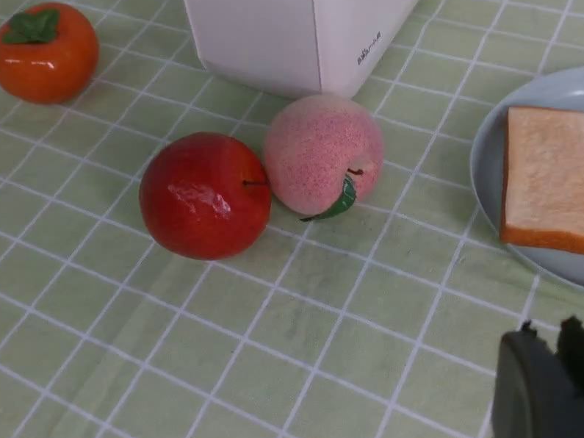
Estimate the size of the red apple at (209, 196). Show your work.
True size ≈ 8.2 cm
Edges: (139, 196), (270, 196)
Apparent size = 270 - 139 = 131 px
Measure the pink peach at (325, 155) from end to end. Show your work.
True size ≈ 7.6 cm
Edges: (263, 155), (383, 155)
Apparent size = 383 - 263 = 120 px
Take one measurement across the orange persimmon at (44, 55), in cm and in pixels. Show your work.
True size ≈ 7.8 cm
Edges: (25, 10), (64, 100)
Apparent size = √((64 - 25)² + (100 - 10)²) = 98 px
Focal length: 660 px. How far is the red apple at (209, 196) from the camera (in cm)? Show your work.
Distance from the camera = focal length × true size / apparent size = 660 × 8.2 / 131 = 41.3 cm
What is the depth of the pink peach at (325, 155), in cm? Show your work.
Distance from the camera = focal length × true size / apparent size = 660 × 7.6 / 120 = 41.8 cm
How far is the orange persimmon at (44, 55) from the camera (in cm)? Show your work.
Distance from the camera = focal length × true size / apparent size = 660 × 7.8 / 98 = 52.5 cm
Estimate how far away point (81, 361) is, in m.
0.420
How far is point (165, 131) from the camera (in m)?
0.530
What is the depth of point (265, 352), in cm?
40.2
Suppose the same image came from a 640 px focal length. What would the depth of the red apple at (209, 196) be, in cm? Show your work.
Distance from the camera = focal length × true size / apparent size = 640 × 8.2 / 131 = 40.1 cm
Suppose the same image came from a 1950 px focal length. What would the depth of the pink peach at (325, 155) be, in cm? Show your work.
Distance from the camera = focal length × true size / apparent size = 1950 × 7.6 / 120 = 123.5 cm
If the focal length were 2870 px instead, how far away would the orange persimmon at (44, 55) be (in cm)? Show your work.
Distance from the camera = focal length × true size / apparent size = 2870 × 7.8 / 98 = 228.4 cm
